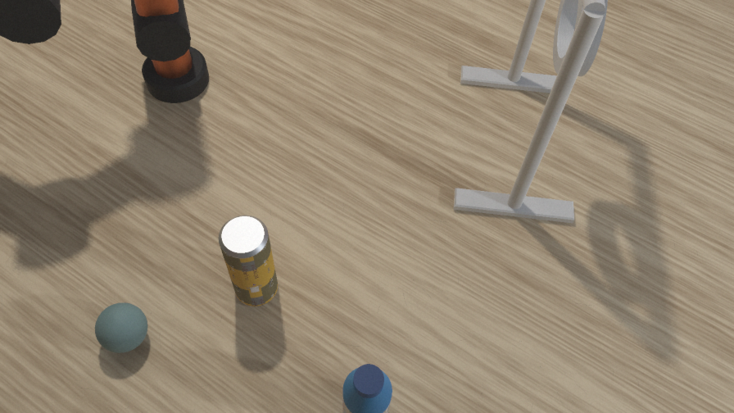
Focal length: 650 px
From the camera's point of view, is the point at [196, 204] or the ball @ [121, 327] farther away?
the point at [196, 204]

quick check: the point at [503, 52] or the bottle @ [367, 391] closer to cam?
the bottle @ [367, 391]

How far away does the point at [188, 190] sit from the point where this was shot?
34.8 in

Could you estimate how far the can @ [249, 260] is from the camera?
27.3 in

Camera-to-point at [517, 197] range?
33.4 in

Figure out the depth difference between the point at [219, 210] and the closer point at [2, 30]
7.4 in

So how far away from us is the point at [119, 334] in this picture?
28.3 in

